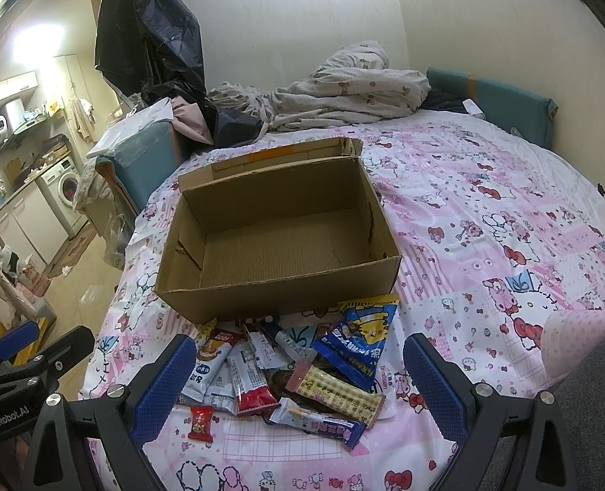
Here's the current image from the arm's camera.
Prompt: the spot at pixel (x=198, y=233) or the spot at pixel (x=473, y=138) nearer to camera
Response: the spot at pixel (x=198, y=233)

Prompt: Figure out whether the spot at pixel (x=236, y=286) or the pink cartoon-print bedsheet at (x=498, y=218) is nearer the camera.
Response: the spot at pixel (x=236, y=286)

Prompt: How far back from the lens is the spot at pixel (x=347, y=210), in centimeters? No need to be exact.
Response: 43 cm

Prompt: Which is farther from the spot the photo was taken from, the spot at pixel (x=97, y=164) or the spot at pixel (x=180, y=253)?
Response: the spot at pixel (x=97, y=164)

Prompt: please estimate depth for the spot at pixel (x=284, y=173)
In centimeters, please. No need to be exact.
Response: 37 cm

